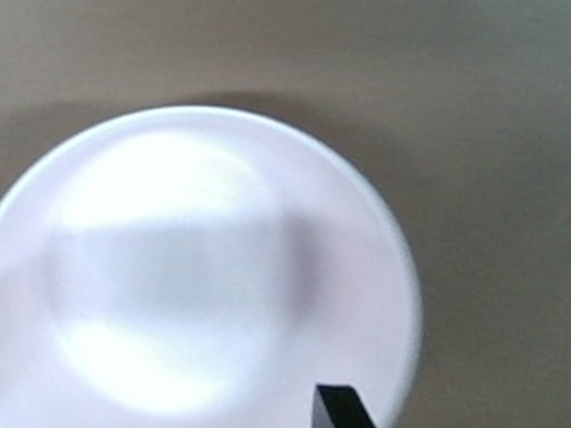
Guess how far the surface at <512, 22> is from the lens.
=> 0.260m
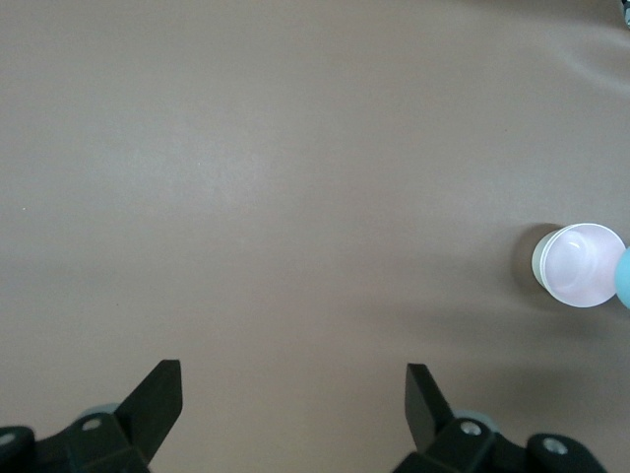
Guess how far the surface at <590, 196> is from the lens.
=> 0.575m
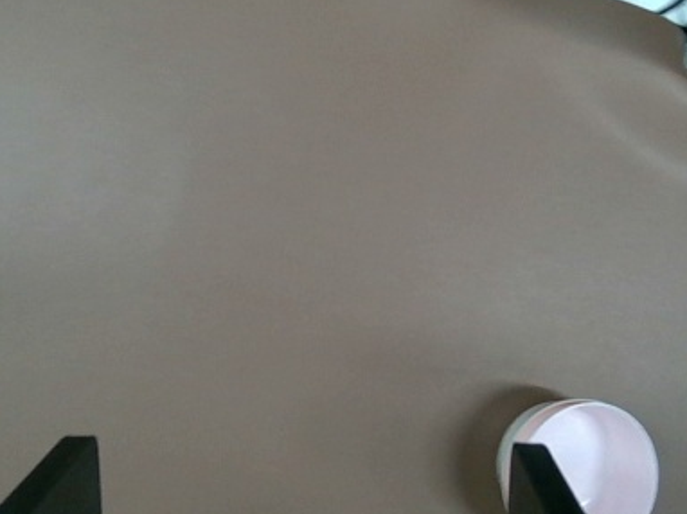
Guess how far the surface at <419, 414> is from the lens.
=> 0.563m
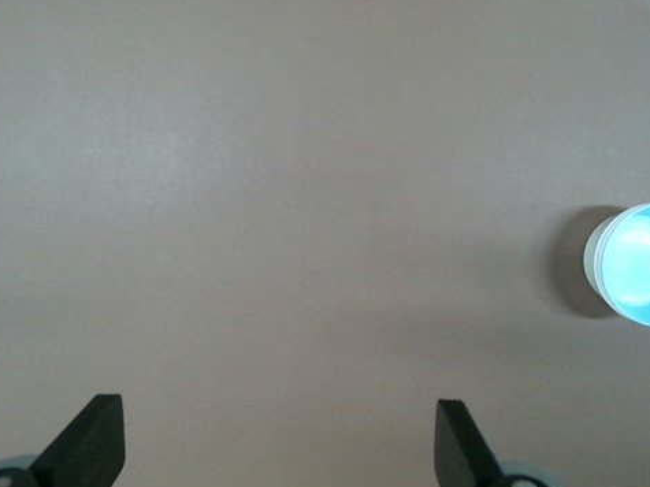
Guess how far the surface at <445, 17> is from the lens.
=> 0.544m
